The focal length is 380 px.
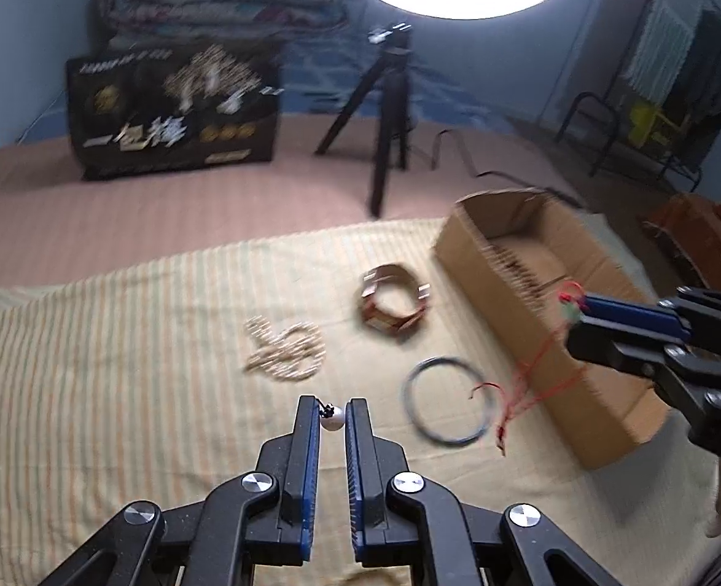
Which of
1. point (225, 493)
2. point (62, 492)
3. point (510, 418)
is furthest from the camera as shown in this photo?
point (510, 418)

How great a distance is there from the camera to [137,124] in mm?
310

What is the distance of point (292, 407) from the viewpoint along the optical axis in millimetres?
230

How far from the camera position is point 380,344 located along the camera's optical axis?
0.910ft

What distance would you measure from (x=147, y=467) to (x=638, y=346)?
263mm

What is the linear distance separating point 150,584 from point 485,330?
0.30 meters

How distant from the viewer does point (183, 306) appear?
257mm

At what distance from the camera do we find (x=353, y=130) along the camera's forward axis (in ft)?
1.65

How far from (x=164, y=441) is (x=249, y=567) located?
0.553 ft

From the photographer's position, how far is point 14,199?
282mm

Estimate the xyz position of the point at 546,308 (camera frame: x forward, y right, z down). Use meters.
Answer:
(0.342, 0.183, 0.013)

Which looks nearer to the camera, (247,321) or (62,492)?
(62,492)

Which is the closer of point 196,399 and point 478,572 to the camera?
point 478,572

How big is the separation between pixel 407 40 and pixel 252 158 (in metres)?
0.21

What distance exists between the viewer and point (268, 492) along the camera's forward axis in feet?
0.24

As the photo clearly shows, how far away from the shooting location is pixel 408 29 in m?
0.30

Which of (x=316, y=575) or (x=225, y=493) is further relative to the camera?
(x=316, y=575)

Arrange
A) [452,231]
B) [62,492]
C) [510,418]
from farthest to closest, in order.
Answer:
[452,231], [510,418], [62,492]

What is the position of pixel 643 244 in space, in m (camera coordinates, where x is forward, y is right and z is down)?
(1.293, 1.227, -0.223)

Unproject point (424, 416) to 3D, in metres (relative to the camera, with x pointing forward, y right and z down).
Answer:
(0.246, 0.044, 0.084)

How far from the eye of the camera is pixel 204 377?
228 mm

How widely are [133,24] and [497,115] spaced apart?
93.9 centimetres

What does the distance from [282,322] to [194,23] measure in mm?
946
